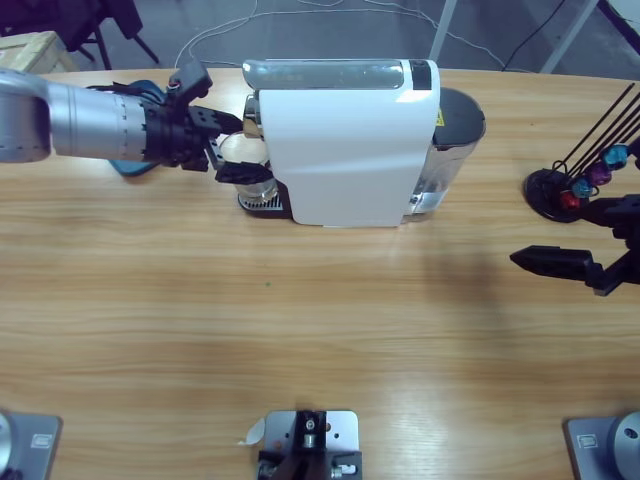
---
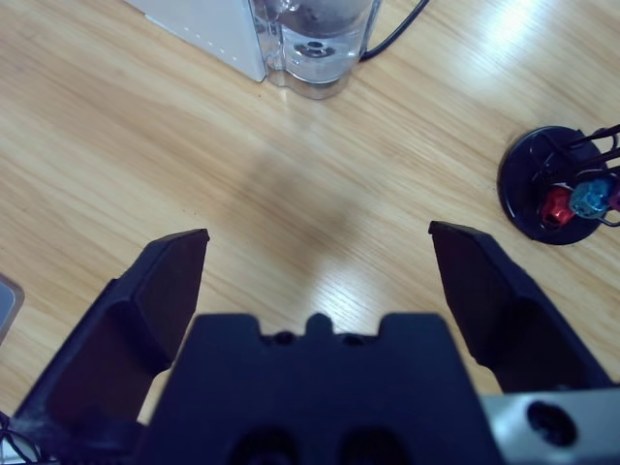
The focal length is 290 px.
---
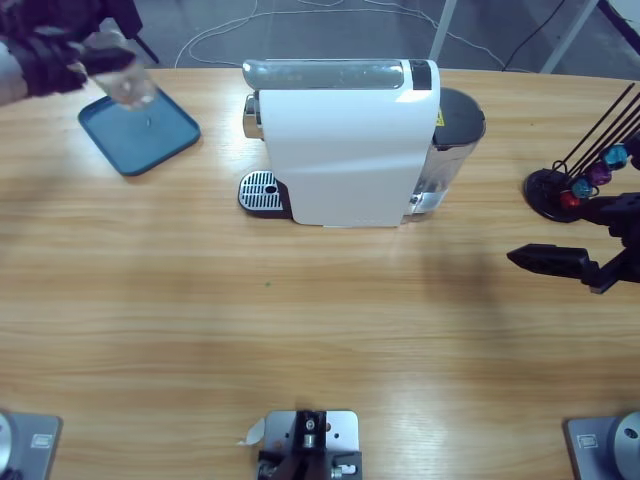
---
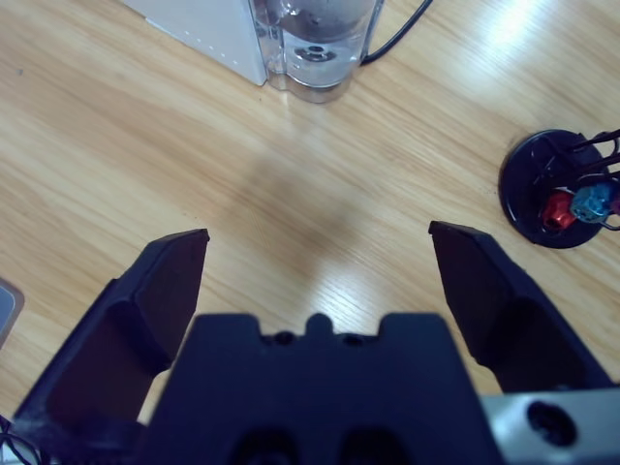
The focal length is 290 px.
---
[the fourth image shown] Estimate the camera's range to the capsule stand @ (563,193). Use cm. 23.1 centimeters
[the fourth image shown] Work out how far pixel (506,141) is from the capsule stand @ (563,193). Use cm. 7.1 centimeters
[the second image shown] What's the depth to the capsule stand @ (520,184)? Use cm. 26.0 centimeters
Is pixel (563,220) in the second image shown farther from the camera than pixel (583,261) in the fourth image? no
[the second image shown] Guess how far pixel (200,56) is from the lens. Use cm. 26.0 centimeters
